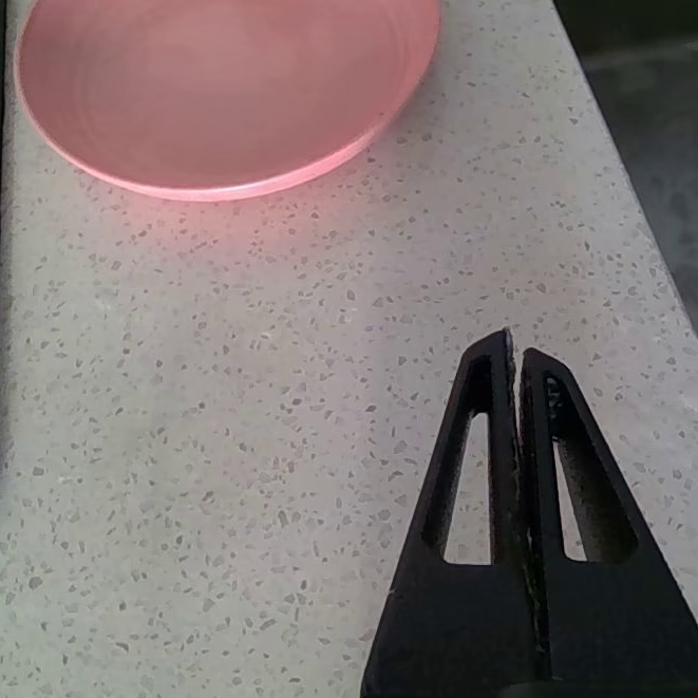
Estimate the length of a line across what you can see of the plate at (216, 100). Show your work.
True size ≈ 17.4 cm
Edge pixels: (21, 100), (408, 100)
Size in pixels = 408 − 21 = 387 px
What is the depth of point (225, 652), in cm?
24.2
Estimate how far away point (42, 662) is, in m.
0.242
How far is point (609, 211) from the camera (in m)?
0.306
